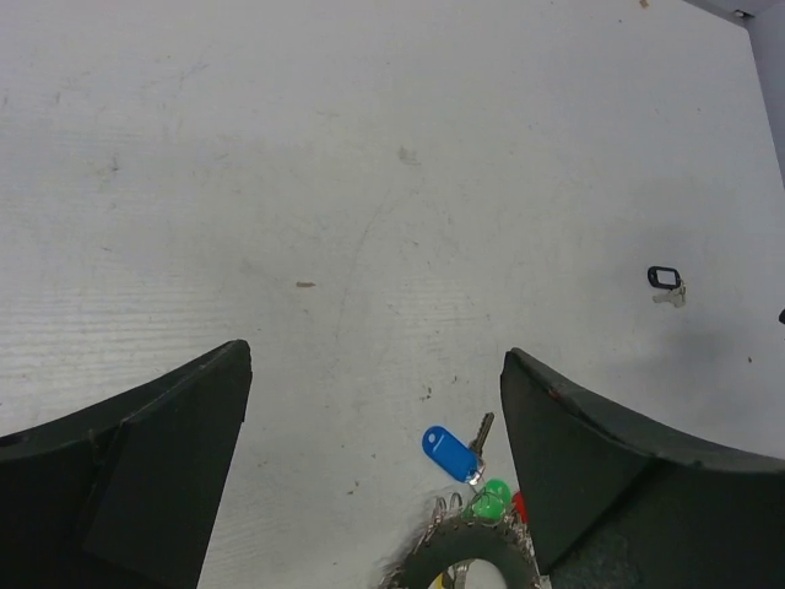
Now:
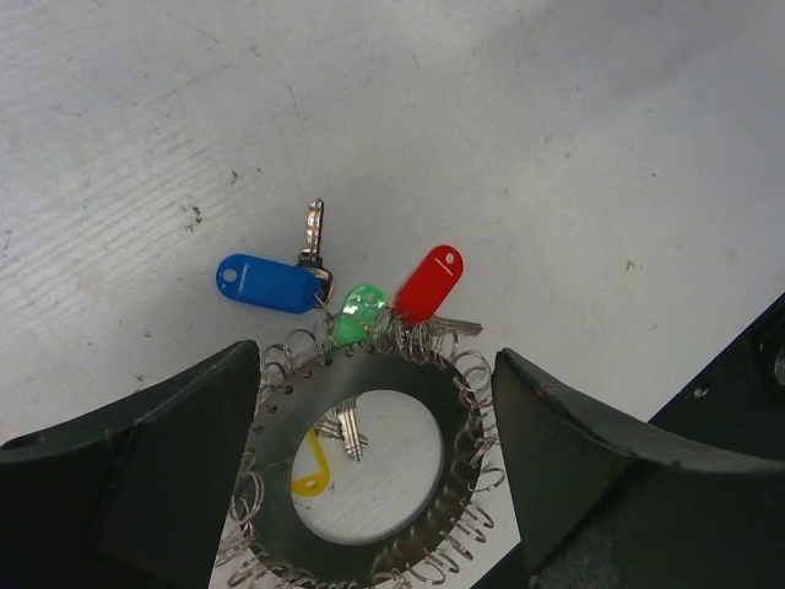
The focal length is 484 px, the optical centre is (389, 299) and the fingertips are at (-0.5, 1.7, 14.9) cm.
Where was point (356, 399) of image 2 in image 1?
[470, 563]
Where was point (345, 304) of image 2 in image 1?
[484, 488]
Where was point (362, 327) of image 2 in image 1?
[493, 508]
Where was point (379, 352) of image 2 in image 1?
[497, 533]
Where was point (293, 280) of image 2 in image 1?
[463, 457]
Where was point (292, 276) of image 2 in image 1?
[464, 454]
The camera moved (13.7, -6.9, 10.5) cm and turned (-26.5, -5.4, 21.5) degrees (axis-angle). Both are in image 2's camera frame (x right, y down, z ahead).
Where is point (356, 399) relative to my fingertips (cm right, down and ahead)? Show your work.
Match in image 1: (470, 563)
Lens distortion: small
Without the rotation = (470, 563) rotated by (26.5, 5.4, -21.5) degrees = (550, 274)
Parallax in x = 550 - 356 = 194 px
Pixels from centre = 550 - 389 = 161 px
Depth = (focal length × move right - pixels from centre × move ahead) / parallax = (484 × 13.7 - 161 × 10.5) / 194 = (6630.8 - 1690.5) / 194 = 4940.3 / 194 = 25.5 cm
Right of the camera = (x - centre x) × depth / focal length = (356 - 389) × 25.5 / 484 = -1.7 cm
Down from the camera = (y - centre y) × depth / focal length = (399 - 299) × 25.5 / 484 = 5.3 cm
From the fingertips = (right, down, depth) - fingertips = (-1.7, 5.3, 25.5) - (-0.5, 1.7, 14.9) = (-1.2, 3.6, 10.6) cm
If I closed now, would that point be between the fingertips? no
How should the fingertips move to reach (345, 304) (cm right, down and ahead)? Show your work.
Match in image 1: (484, 488)
Lens distortion: small
Without the rotation = (484, 488) rotated by (26.5, 5.4, -21.5) degrees = (547, 207)
Parallax in x = 547 - 345 = 202 px
Pixels from centre = 547 - 389 = 158 px
Depth = (focal length × move right - pixels from centre × move ahead) / parallax = (484 × 13.7 - 158 × 10.5) / 202 = (6630.8 - 1659) / 202 = 4971.8 / 202 = 24.6 cm
Right of the camera = (x - centre x) × depth / focal length = (345 - 389) × 24.6 / 484 = -2.2 cm
Down from the camera = (y - centre y) × depth / focal length = (304 - 299) × 24.6 / 484 = 0.3 cm
From the fingertips = (right, down, depth) - fingertips = (-2.2, 0.3, 24.6) - (-0.5, 1.7, 14.9) = (-1.7, -1.4, 9.7) cm
If I closed now, would that point be between the fingertips? no
